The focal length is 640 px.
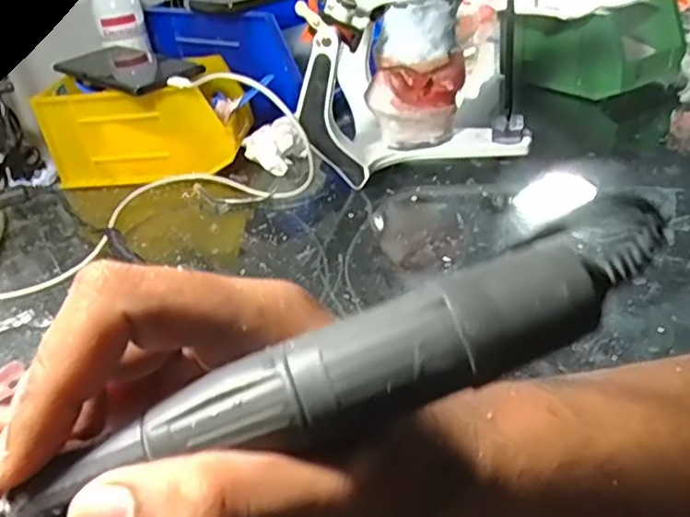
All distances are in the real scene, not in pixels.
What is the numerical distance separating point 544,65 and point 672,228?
33.9cm

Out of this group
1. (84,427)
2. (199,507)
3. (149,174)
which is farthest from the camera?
(149,174)

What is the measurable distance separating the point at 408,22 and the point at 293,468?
0.42 metres

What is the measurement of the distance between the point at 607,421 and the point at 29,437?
0.17 meters

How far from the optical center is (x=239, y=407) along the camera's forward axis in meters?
0.15

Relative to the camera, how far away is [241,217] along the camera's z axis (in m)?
0.52

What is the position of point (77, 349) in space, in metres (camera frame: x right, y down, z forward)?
(-0.060, 0.020, 0.144)

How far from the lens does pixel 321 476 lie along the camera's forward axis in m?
0.15

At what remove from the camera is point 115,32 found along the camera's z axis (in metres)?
0.67

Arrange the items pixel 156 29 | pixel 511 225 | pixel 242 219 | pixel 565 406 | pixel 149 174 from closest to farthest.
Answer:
pixel 565 406 → pixel 511 225 → pixel 242 219 → pixel 149 174 → pixel 156 29

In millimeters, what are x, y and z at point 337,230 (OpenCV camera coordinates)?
(-6, -21, 490)

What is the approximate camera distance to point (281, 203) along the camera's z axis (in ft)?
1.74

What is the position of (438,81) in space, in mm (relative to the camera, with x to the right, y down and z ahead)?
(75, -142, 514)

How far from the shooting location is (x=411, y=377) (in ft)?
0.48

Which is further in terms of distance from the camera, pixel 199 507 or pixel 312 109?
pixel 312 109

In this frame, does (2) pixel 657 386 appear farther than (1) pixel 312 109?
No

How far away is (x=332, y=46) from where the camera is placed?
0.46 meters

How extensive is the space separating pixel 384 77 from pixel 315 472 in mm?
411

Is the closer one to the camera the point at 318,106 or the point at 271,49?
the point at 318,106

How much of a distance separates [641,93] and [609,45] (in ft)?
0.20

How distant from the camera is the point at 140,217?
536mm

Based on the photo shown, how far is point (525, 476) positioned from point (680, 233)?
300 mm

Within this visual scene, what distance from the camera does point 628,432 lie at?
8.16 inches
